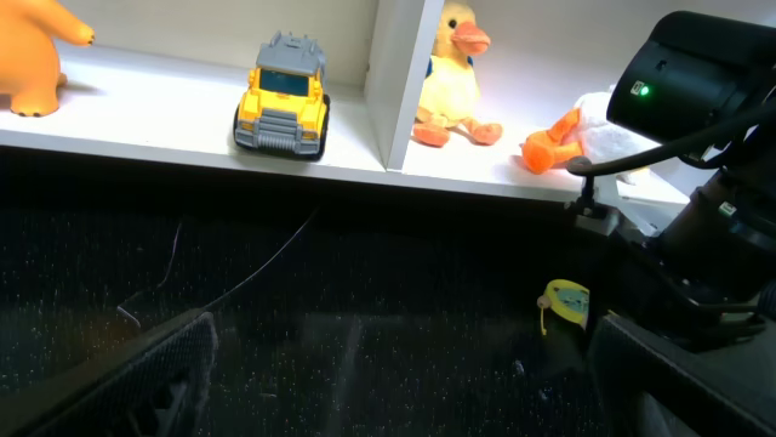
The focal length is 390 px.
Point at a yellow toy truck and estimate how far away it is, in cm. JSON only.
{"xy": [281, 115], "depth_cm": 25.2}
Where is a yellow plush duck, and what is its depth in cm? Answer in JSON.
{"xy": [451, 90], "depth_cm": 35.6}
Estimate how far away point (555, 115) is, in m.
0.461
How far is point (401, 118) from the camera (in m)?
0.278
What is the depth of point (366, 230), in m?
0.385
